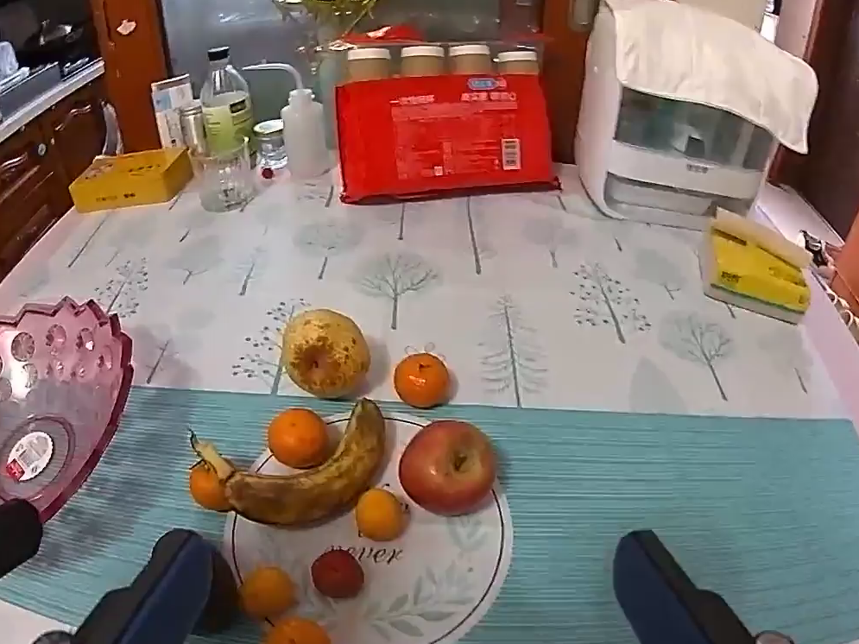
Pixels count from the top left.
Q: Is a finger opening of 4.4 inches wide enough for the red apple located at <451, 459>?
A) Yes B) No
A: A)
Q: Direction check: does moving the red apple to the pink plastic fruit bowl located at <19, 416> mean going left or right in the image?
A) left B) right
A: A)
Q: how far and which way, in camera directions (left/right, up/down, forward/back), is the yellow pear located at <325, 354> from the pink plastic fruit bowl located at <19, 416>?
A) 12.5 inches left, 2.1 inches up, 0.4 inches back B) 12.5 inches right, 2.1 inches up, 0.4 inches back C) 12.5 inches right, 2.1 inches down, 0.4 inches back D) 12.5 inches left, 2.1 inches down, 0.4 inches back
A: B)
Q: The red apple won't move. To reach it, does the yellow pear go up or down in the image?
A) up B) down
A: B)
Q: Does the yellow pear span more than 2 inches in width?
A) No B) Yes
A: B)
